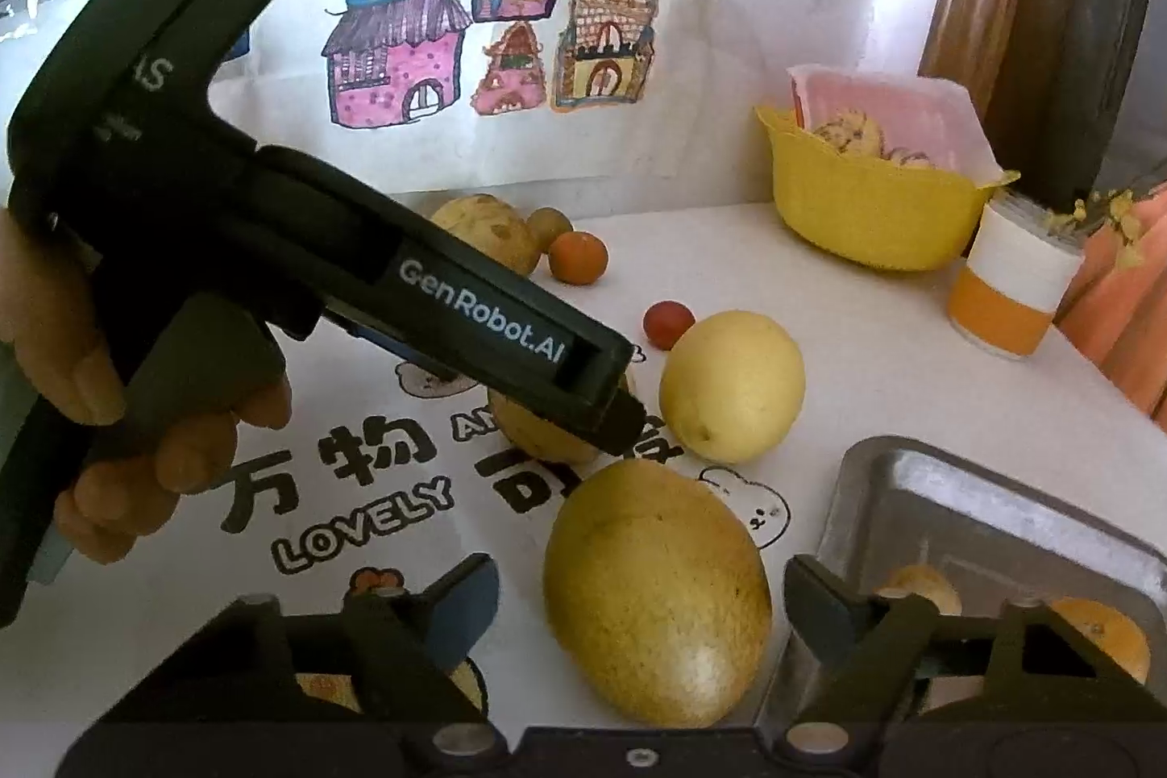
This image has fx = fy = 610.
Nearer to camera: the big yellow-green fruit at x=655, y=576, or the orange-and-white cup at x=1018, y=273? The big yellow-green fruit
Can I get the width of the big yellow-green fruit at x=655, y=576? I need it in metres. Approx. 0.063 m
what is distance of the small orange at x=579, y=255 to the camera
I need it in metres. Approx. 0.323 m
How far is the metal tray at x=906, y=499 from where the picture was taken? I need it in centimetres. Approx. 23.8 cm
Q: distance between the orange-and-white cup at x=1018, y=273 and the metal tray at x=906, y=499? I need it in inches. Approx. 8.8 in
